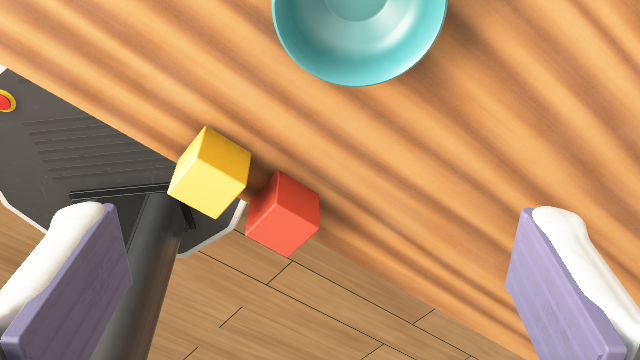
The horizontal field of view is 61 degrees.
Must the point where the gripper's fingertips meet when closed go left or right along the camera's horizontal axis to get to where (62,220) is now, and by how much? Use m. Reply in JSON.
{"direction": "left", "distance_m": 0.057}

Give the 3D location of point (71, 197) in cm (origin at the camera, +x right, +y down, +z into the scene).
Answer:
(-52.0, 3.7, 113.0)

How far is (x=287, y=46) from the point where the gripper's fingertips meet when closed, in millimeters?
275

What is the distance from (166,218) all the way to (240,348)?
39.05 inches

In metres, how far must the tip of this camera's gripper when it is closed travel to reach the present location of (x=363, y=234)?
0.43

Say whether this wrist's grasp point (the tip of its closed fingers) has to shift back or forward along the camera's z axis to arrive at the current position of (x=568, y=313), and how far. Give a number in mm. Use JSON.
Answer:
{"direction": "back", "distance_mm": 33}

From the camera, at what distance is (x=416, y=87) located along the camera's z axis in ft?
1.50

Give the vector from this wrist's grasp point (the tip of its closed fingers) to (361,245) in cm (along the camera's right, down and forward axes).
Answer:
(4.5, 5.4, 44.0)

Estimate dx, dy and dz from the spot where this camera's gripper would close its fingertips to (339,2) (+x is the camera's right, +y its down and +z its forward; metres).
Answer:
(0.015, -0.149, 0.270)

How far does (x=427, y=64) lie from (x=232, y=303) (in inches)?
57.08

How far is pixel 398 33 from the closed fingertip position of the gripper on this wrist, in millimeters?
309

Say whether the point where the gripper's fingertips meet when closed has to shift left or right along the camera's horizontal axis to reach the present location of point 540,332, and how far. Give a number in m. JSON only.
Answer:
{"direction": "right", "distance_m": 0.049}

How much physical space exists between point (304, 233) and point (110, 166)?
0.73m

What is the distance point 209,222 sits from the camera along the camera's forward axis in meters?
1.19

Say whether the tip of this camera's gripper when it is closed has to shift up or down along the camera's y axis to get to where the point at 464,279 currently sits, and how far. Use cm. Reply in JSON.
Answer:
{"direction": "down", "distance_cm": 9.6}

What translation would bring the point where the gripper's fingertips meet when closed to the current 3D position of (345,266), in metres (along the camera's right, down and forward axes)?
(0.078, 0.248, 1.512)

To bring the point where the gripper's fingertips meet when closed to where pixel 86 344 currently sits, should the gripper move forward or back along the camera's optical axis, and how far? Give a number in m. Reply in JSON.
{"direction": "back", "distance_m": 0.020}

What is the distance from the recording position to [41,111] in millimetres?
1010

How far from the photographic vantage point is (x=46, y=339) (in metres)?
0.10

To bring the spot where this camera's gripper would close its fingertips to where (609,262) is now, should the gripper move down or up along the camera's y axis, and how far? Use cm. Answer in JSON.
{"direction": "down", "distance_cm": 7.5}
